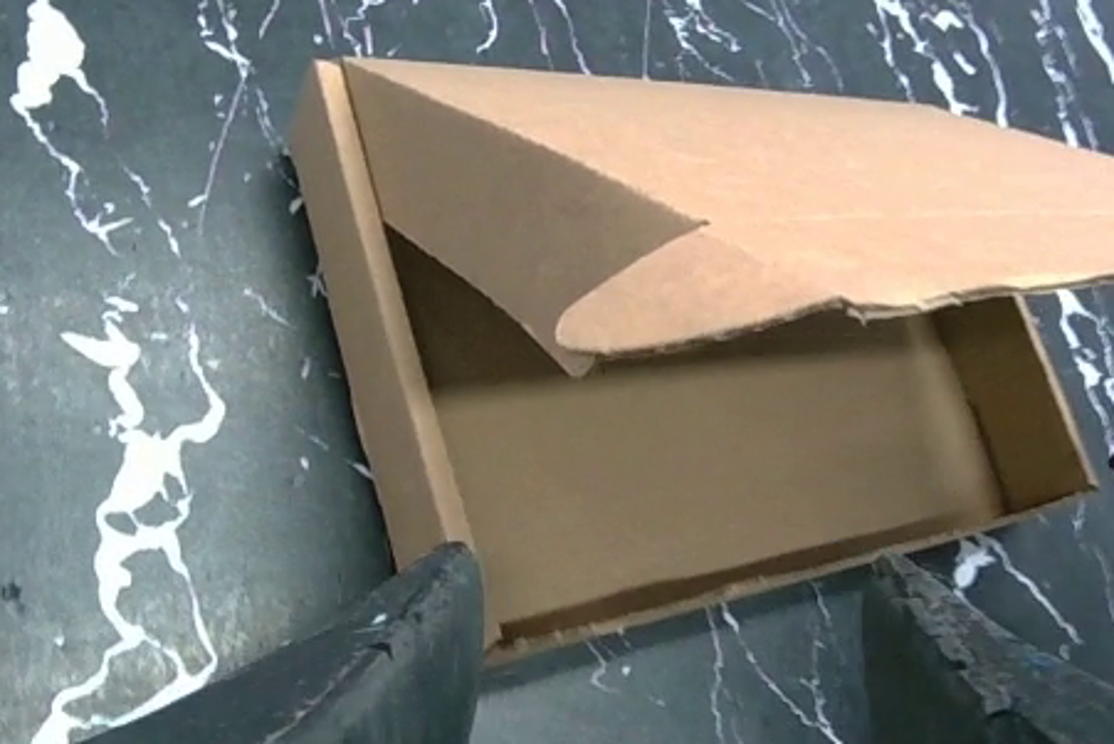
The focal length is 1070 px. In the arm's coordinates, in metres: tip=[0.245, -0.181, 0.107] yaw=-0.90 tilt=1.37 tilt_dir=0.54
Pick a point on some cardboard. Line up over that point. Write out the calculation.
Cardboard: pixel (700, 379)
Going straight down, the gripper lands at: (435, 700)
Error right in the image: about 0.063 m
Error up in the image: about 0.092 m
Image right, in the arm's axes = (cos(yaw), sin(yaw)) = (cos(-0.90), sin(-0.90)) = (0.622, -0.783)
Image up, in the arm's axes = (-sin(yaw), cos(yaw)) = (0.783, 0.622)
Move = error right * image right + error up * image up = 0.063 * (0.622, -0.783) + 0.092 * (0.783, 0.622) = (0.111, 0.008) m
New position = tip + move = (0.245, -0.181) + (0.111, 0.008) = (0.356, -0.173) m
Length of the move = sqrt(0.111^2 + 0.008^2) = 0.111 m
Lined up before moving (within 0.02 m)? 0.111 >= 0.02, so no
